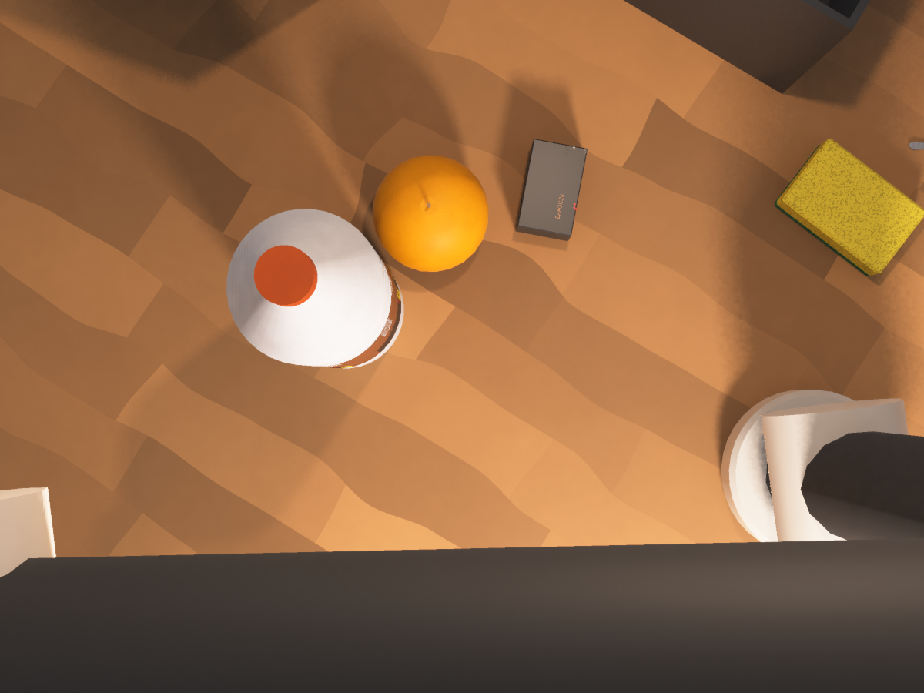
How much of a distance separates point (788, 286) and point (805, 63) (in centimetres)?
16.8

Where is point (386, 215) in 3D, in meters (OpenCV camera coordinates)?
(-0.053, -0.092, 0.863)

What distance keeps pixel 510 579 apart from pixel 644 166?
2.190 ft

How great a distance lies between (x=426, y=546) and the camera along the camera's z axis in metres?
0.922

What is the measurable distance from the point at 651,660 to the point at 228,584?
109 mm

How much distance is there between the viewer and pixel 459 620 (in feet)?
0.966

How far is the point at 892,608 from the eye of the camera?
0.276 metres

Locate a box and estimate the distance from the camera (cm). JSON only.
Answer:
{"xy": [551, 189], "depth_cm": 89.5}

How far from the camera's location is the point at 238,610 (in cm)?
30.9

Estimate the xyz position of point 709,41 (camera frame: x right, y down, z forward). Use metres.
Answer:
(0.182, -0.225, 0.911)

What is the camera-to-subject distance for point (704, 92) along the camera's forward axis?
93.0 centimetres

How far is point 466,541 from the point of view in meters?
0.922

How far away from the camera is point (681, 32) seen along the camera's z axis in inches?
36.50

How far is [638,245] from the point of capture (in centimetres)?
92.7

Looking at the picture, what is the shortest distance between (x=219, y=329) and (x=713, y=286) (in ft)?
1.220

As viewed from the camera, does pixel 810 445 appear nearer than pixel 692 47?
Yes

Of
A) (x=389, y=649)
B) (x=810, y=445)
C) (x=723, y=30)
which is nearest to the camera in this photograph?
(x=389, y=649)
